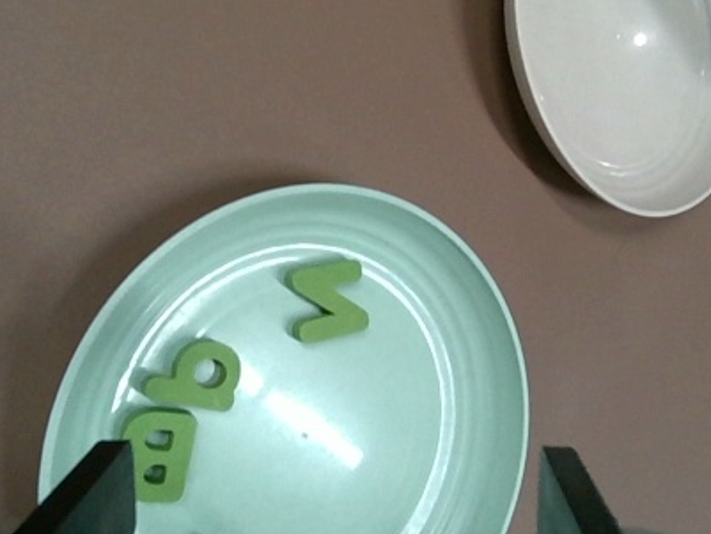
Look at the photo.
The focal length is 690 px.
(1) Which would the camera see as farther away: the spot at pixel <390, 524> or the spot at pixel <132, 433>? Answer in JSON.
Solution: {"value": "spot at pixel <390, 524>"}
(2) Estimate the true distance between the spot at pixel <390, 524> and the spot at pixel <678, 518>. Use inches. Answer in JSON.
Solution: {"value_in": 8.2}
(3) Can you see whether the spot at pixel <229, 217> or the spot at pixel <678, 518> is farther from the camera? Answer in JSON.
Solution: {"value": "spot at pixel <678, 518>"}
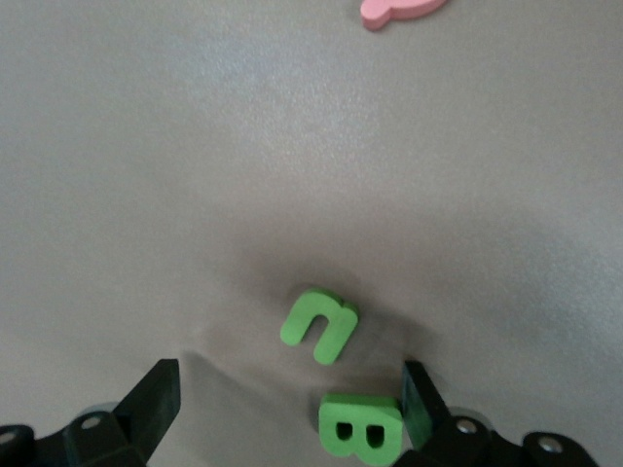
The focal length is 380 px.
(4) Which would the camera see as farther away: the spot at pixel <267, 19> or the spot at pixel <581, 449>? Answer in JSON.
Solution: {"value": "spot at pixel <267, 19>"}
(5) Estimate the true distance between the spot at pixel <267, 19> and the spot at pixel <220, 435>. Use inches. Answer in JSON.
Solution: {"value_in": 6.6}
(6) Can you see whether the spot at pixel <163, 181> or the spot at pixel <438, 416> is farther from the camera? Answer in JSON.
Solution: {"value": "spot at pixel <163, 181>"}
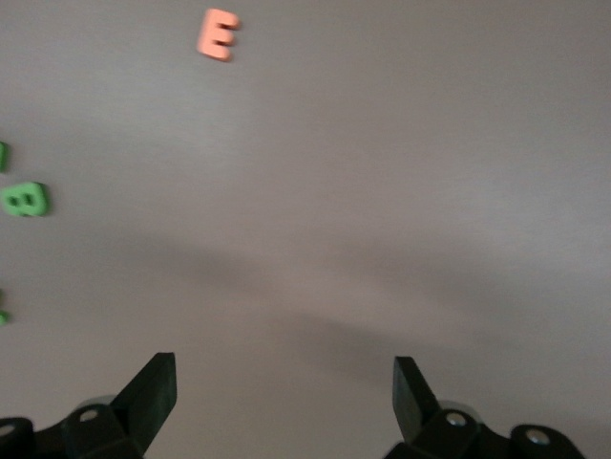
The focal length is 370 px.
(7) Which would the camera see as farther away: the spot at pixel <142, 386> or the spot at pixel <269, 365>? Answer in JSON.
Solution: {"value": "spot at pixel <269, 365>"}
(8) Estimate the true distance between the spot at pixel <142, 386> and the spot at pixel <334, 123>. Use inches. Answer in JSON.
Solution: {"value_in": 8.6}
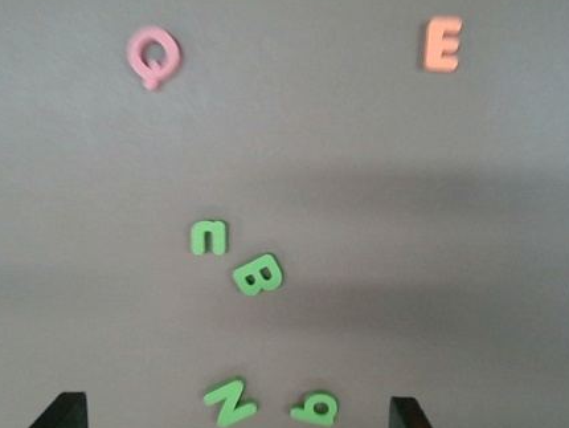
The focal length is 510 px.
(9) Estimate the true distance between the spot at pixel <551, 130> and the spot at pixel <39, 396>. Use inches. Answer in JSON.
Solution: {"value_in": 16.6}
